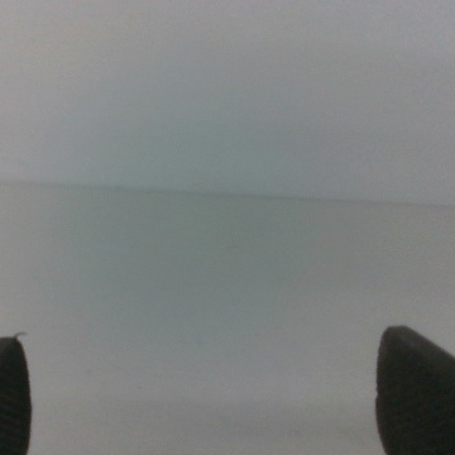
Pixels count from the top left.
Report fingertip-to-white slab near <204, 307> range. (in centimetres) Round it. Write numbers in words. thirty-four centimetres
